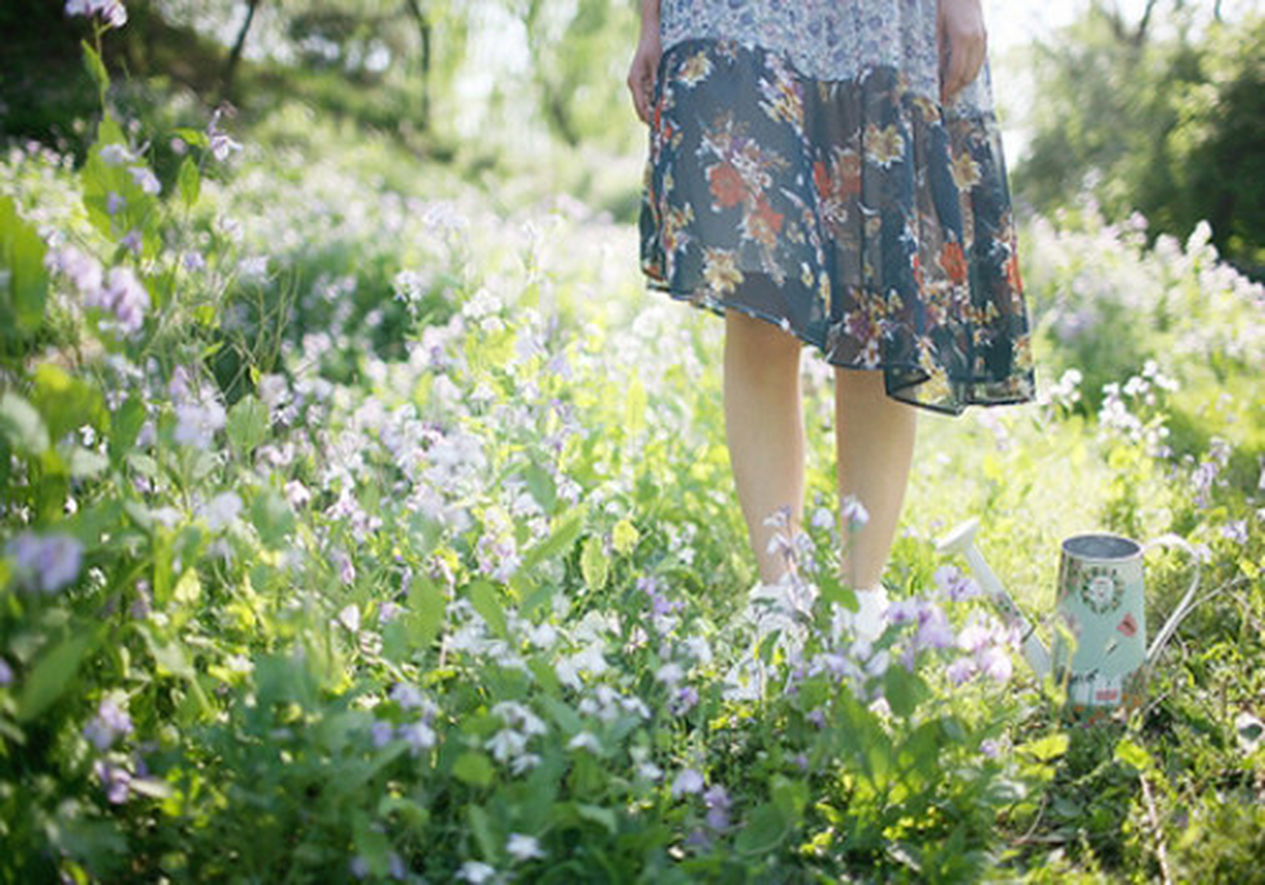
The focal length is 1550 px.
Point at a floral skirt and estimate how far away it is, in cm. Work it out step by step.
Location: (838, 221)
Edges: (656, 94), (1030, 352)
Span in pixels = √((1030 - 656)² + (352 - 94)²) = 454 px
True span ≈ 63.9 cm
Depth = focal length · true span / span in pixels = 1550 · 63.9 / 454 = 218.2 cm
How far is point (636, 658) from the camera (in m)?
2.080
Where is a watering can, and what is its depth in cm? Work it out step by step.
Location: (1089, 615)
Edges: (962, 524), (1152, 663)
Span in pixels = √((1152 - 962)² + (663 - 524)²) = 235 px
True span ≈ 32.0 cm
Depth = focal length · true span / span in pixels = 1550 · 32.0 / 235 = 211.1 cm
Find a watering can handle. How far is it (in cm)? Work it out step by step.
Location: (1185, 600)
Edges: (1152, 661), (1180, 537)
Span in pixels = √((1180 - 1152)² + (661 - 537)²) = 127 px
True span ≈ 18.3 cm
Depth = focal length · true span / span in pixels = 1550 · 18.3 / 127 = 223.3 cm
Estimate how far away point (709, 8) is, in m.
2.136
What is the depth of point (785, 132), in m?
2.128
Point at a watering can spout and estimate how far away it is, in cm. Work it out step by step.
Location: (998, 592)
Edges: (955, 529), (1048, 673)
Span in pixels = √((1048 - 955)² + (673 - 529)²) = 171 px
True span ≈ 25.1 cm
Depth = focal length · true span / span in pixels = 1550 · 25.1 / 171 = 227.5 cm
